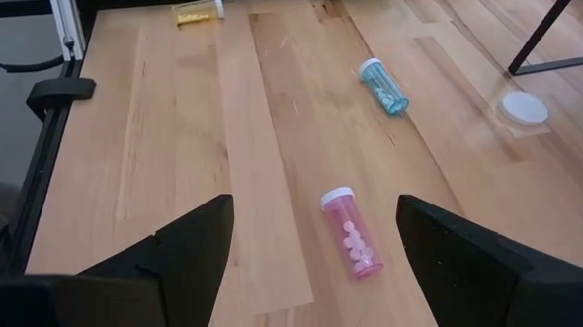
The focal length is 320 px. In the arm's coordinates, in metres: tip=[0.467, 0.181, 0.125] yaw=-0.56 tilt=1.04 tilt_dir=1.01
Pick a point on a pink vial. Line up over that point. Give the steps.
Pink vial: pixel (351, 232)
Where the gripper would land: (305, 305)
Offset right in the image ≈ 0.036 m
Offset up in the image ≈ 0.051 m
Image right, in the arm's axes = (cos(yaw), sin(yaw)) = (cos(-0.56), sin(-0.56)) = (0.847, -0.531)
Image up, in the arm's axes = (-sin(yaw), cos(yaw)) = (0.531, 0.847)
Move = offset right × image right + offset up × image up = 0.036 × (0.847, -0.531) + 0.051 × (0.531, 0.847) = (0.058, 0.024) m
Target = tip + move = (0.467, 0.181) + (0.058, 0.024) = (0.525, 0.205) m
Distance to move = √(0.058² + 0.024²) = 0.063 m
Lined up already (within 0.02 m)? 0.063 ≥ 0.02, so no
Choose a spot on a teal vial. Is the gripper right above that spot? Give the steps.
Teal vial: pixel (382, 85)
Where the gripper would land: (305, 305)
Offset right in the image ≈ 0.085 m
Offset up in the image ≈ 0.208 m
Image right, in the arm's axes = (cos(yaw), sin(yaw)) = (cos(-0.56), sin(-0.56)) = (0.847, -0.531)
Image up, in the arm's axes = (-sin(yaw), cos(yaw)) = (0.531, 0.847)
Move = offset right × image right + offset up × image up = 0.085 × (0.847, -0.531) + 0.208 × (0.531, 0.847) = (0.182, 0.131) m
Target = tip + move = (0.467, 0.181) + (0.182, 0.131) = (0.649, 0.312) m
Distance to move = √(0.182² + 0.131²) = 0.224 m
Lined up (within 0.02 m)? 0.224 ≥ 0.02, so no
